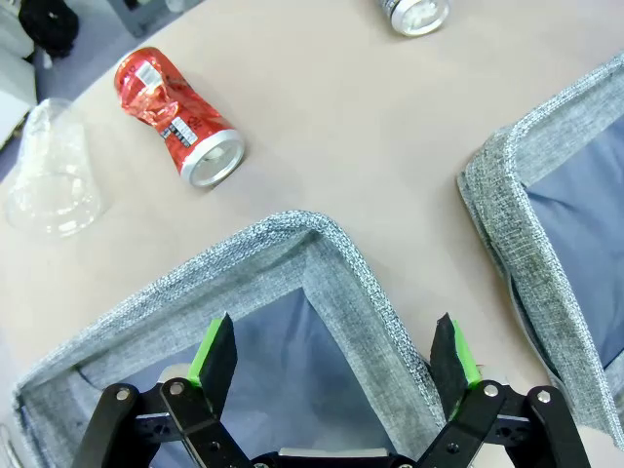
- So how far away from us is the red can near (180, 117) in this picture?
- About 0.210 m.
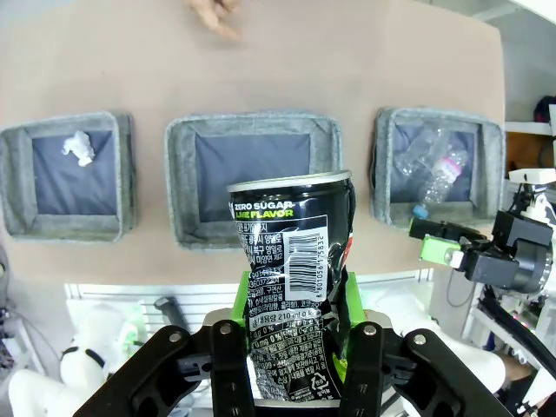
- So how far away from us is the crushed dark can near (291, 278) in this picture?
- About 0.118 m.
